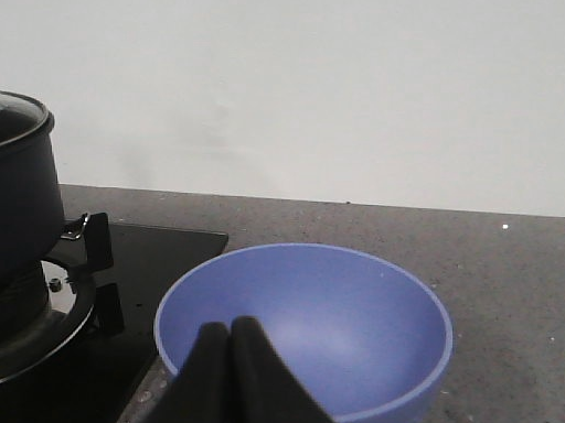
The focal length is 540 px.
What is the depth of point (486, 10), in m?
0.490
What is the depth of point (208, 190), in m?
0.634
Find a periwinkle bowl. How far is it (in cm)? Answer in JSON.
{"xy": [356, 328], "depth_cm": 32.7}
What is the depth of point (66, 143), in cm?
64.8
